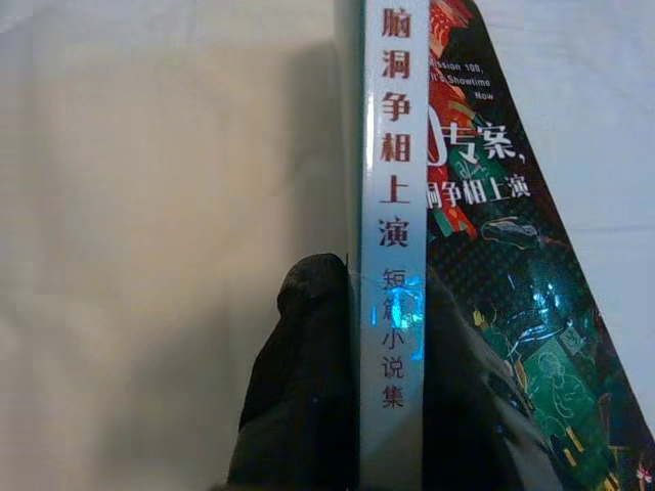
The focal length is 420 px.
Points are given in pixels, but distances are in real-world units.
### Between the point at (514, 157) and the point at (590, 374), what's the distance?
77 millimetres

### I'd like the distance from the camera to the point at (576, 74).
179 millimetres

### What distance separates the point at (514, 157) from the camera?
152 millimetres

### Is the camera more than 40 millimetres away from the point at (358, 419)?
yep

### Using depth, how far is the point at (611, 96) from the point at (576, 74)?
18 millimetres

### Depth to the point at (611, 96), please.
180 millimetres

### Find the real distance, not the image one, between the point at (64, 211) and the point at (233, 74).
74 millimetres

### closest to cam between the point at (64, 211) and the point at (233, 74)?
the point at (64, 211)

